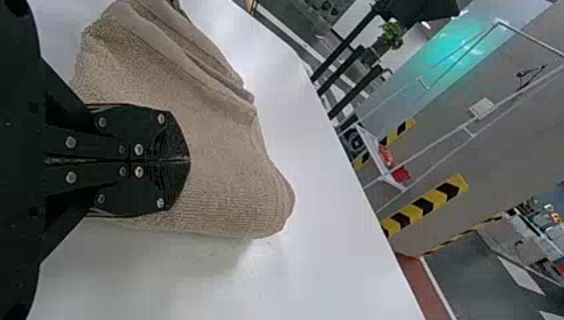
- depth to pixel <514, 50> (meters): 1.91
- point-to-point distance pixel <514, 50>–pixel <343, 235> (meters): 2.26
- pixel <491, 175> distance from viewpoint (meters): 1.84
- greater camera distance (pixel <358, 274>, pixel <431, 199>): pixel <431, 199>
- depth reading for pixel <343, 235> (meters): 0.38
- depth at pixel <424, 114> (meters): 2.25
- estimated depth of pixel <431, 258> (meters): 3.02
